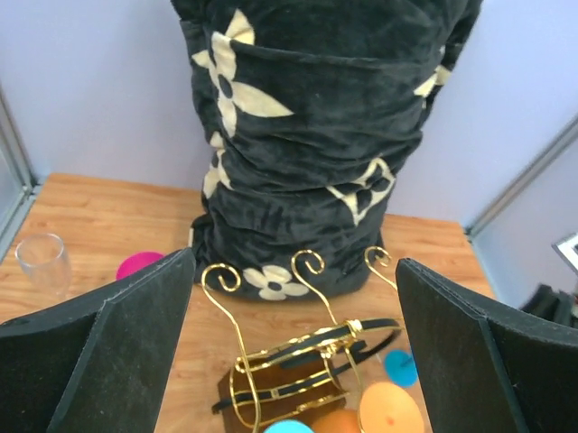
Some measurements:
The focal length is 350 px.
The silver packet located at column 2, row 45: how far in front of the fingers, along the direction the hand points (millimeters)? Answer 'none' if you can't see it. none
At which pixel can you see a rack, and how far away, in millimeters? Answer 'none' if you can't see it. column 307, row 361, 477 millimetres
